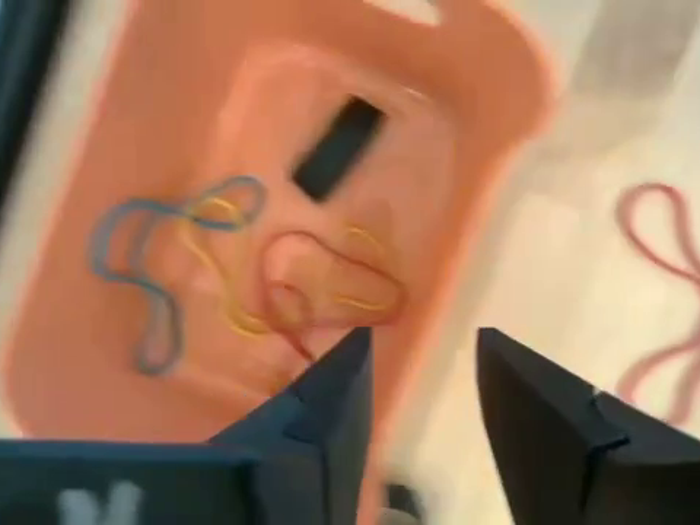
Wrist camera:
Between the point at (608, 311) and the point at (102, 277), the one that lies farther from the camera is the point at (608, 311).
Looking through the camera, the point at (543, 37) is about 8.9 in away.
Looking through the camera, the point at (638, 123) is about 8.9 in away.
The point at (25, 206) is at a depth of 9.5 in.
